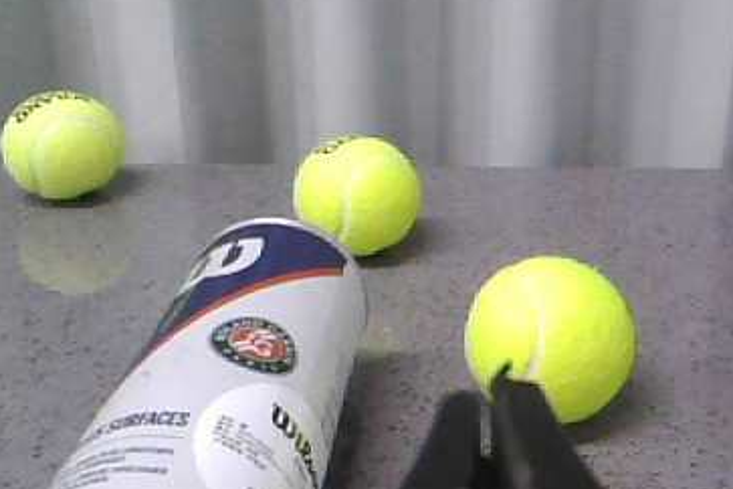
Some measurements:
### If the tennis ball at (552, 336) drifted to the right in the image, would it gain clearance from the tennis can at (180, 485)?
Yes.

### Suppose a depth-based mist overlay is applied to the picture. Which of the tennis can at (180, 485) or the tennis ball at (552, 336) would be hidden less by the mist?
The tennis can.

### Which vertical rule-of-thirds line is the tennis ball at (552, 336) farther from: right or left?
Left.

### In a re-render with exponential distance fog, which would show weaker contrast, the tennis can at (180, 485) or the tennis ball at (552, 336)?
The tennis ball.

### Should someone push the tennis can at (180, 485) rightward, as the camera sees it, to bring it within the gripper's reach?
Yes.

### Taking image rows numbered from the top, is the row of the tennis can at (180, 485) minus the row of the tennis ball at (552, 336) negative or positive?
Positive.

